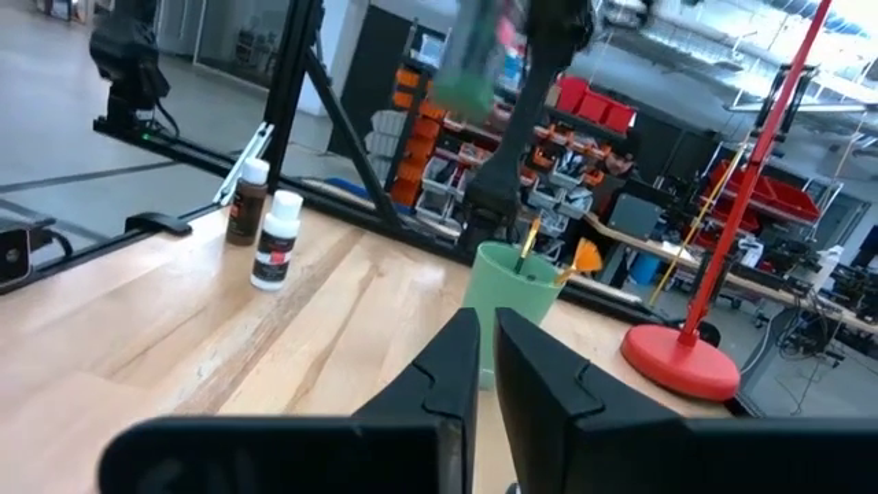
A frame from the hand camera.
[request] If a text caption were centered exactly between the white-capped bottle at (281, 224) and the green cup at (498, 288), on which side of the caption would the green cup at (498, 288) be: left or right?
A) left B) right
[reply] B
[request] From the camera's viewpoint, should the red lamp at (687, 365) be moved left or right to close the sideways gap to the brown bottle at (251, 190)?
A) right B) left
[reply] B
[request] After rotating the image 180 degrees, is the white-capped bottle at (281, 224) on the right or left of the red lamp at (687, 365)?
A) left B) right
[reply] B
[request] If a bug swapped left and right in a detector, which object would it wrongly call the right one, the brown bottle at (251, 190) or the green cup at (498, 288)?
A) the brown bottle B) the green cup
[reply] A
